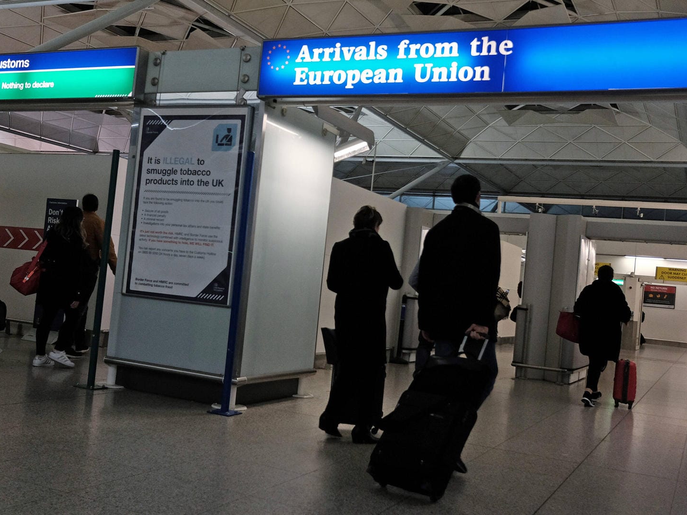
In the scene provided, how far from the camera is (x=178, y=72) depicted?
619cm

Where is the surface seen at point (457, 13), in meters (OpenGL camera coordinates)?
(2.45, 5.25, -15.41)

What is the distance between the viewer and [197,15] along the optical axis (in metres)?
15.7

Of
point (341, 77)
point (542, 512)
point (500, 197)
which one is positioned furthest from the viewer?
point (500, 197)

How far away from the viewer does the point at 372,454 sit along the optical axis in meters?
3.68

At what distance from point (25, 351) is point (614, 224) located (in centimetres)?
857

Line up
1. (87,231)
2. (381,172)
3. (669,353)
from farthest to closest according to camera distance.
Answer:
(381,172)
(669,353)
(87,231)

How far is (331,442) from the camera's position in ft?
15.8

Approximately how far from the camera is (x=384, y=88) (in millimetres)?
5193

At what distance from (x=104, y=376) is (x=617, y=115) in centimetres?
1754

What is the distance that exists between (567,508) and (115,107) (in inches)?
210

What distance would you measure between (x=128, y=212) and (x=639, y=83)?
4.17 m

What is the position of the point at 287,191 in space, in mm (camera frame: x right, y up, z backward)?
(-480, 570, -6187)

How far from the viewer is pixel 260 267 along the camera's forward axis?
19.4ft

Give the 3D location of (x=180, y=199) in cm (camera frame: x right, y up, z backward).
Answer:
(-136, 48, -599)

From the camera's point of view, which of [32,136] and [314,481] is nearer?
[314,481]

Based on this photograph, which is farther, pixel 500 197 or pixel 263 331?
pixel 500 197

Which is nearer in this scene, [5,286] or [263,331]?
[263,331]

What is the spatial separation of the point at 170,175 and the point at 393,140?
1892cm

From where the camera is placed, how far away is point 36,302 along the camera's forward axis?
9.04 m

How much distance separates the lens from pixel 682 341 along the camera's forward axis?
25178 millimetres

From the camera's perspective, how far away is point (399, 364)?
10.9 m

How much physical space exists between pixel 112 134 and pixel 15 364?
21201mm
